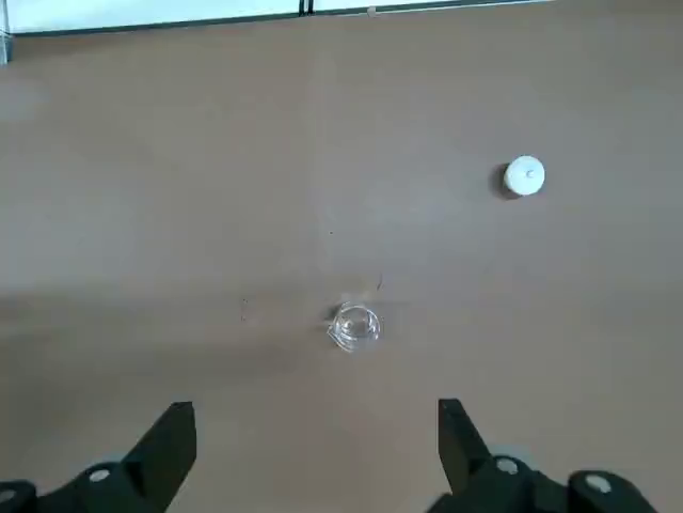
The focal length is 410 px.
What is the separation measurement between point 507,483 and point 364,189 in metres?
0.511

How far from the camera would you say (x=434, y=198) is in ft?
1.900

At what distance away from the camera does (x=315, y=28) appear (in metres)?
0.573

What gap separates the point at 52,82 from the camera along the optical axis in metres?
0.577

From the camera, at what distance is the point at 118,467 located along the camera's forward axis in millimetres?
100

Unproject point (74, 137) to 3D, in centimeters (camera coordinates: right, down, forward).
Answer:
(-38.0, -17.1, 58.0)

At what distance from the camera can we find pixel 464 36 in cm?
57.2

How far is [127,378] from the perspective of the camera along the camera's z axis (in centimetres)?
59.1

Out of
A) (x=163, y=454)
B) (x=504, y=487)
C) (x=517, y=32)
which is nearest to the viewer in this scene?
(x=504, y=487)

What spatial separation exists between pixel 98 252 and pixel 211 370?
0.232 meters

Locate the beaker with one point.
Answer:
(354, 326)

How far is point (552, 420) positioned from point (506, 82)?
48.3 centimetres

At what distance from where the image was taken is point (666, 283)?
1.900 ft

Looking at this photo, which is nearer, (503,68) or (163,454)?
(163,454)

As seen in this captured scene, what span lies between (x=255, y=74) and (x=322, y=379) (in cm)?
44.1

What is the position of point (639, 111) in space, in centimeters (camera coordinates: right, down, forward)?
(41.5, -20.5, 57.2)

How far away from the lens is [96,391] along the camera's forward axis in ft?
1.941
